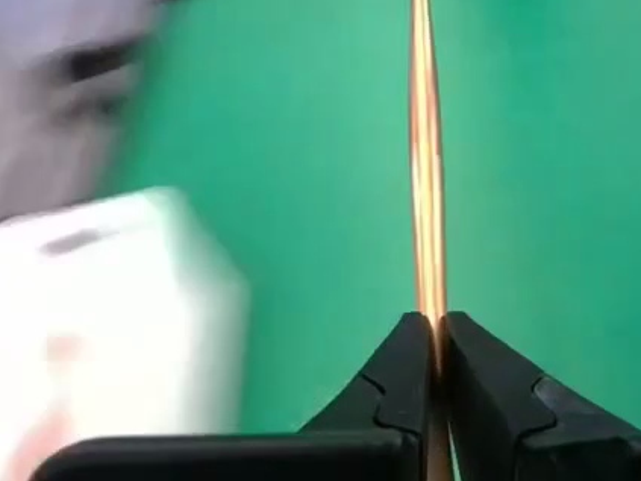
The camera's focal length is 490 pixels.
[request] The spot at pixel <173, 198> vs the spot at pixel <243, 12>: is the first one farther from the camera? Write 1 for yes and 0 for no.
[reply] 0
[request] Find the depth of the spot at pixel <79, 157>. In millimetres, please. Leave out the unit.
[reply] 441
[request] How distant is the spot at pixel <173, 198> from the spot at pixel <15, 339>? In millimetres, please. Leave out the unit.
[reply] 131
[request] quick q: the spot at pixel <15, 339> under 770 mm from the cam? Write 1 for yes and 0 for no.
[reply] 1
